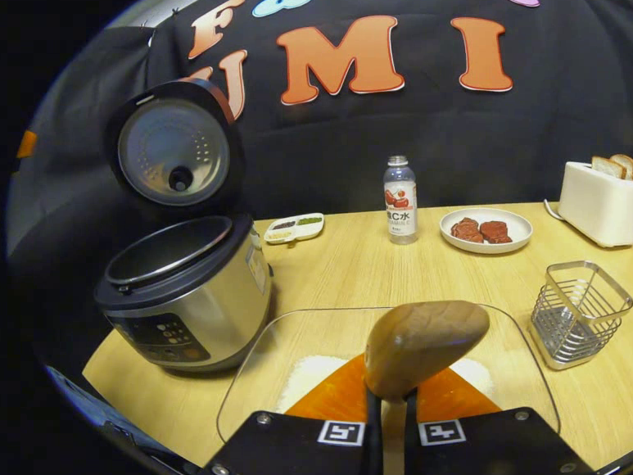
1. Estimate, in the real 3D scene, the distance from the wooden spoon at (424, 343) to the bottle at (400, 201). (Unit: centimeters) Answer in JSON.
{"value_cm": 43.9}
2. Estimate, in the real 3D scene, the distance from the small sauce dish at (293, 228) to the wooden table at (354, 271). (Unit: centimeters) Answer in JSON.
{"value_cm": 29.4}
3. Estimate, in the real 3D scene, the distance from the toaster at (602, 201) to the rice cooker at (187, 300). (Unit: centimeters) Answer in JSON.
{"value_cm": 65.0}
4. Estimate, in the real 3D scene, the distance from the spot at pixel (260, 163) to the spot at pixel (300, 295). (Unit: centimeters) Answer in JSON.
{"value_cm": 57.4}
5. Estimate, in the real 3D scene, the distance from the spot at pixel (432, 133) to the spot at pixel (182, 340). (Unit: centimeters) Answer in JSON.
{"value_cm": 72.6}
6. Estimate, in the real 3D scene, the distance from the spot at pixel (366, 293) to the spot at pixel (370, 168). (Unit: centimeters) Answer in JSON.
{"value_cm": 46.2}
